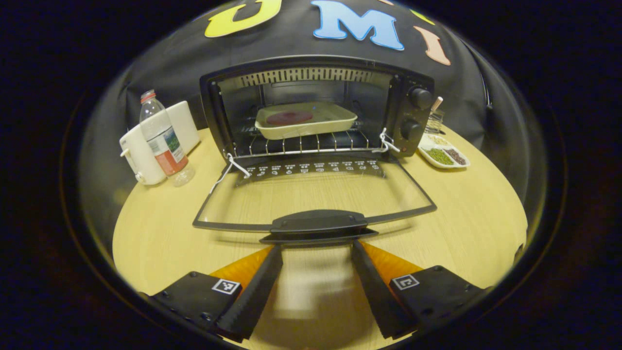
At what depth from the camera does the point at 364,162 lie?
0.271 m

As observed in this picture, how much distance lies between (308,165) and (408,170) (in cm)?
19.2

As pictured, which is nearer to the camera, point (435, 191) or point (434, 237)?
point (434, 237)

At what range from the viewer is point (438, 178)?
0.237 meters

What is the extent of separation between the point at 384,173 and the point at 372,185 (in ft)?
0.133

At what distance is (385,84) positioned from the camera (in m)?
0.189

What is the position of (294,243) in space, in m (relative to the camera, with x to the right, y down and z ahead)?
(-0.016, 0.073, 0.142)

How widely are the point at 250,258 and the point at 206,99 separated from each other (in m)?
0.243

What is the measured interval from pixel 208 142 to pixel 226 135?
0.863ft

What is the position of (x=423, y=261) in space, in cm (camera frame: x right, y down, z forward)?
(13.7, 11.6, 12.5)

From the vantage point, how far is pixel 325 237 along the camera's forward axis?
142 millimetres

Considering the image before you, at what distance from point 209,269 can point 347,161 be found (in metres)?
0.287

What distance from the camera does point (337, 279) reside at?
0.126 meters

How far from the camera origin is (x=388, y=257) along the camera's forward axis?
0.325ft

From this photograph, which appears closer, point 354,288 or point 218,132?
point 354,288

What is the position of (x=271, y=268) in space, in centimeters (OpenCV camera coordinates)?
(-3.2, 8.4, 10.5)

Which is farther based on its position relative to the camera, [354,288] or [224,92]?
[224,92]

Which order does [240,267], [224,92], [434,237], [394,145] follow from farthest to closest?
1. [394,145]
2. [224,92]
3. [434,237]
4. [240,267]

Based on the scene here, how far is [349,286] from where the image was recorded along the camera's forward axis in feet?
0.388

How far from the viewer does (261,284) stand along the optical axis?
0.077m

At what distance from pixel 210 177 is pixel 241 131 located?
0.400 feet

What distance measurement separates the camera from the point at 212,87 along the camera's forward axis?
0.159m

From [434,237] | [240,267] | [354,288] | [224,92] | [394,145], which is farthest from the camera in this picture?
[394,145]
